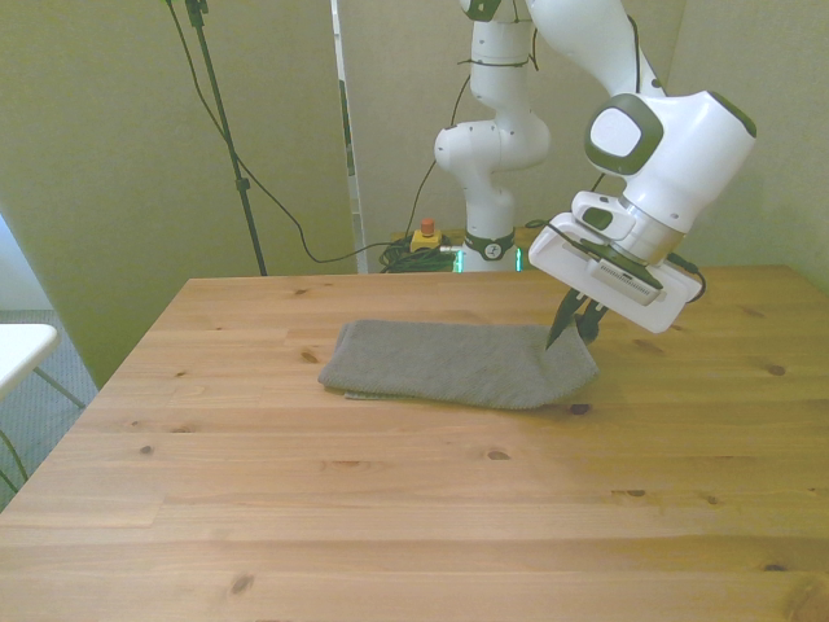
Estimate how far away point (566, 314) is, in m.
0.668
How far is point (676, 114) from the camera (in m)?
0.544
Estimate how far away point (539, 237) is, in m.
0.627
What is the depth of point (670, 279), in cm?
60.7
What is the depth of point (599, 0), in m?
0.651
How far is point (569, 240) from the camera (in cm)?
62.1
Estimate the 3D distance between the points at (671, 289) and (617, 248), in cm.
8.6
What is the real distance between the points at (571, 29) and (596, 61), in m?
0.062
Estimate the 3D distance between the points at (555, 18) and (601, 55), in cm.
8.3
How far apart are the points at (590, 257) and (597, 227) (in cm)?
4.7
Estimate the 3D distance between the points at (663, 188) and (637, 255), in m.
0.077
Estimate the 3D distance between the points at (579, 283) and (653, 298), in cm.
8.9
